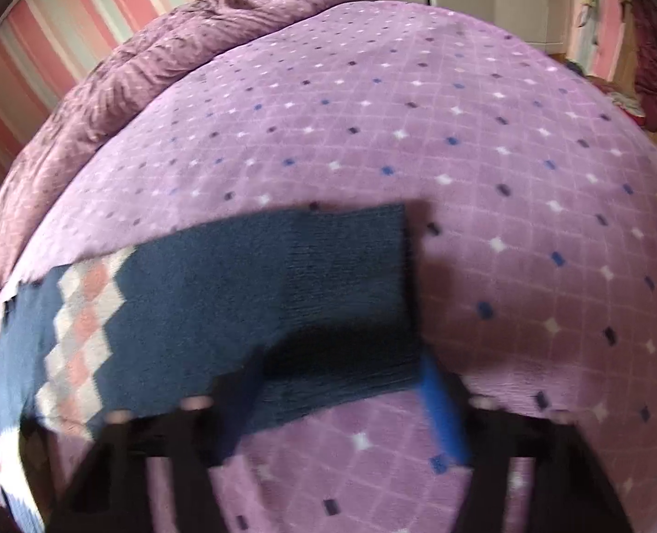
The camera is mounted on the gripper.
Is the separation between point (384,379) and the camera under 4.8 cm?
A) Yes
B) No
B
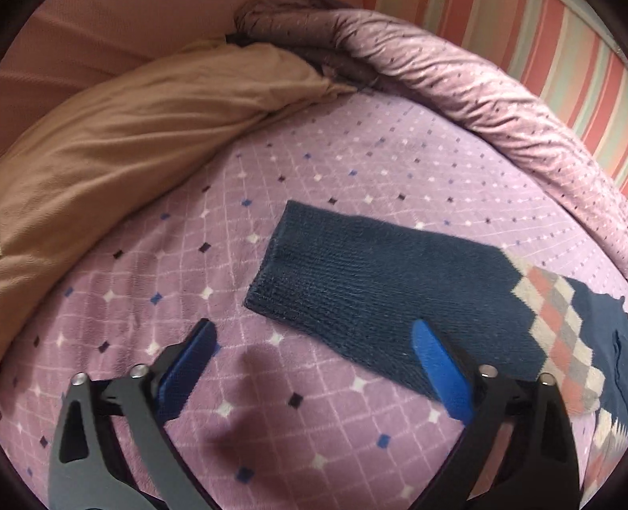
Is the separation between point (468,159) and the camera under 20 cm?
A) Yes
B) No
B
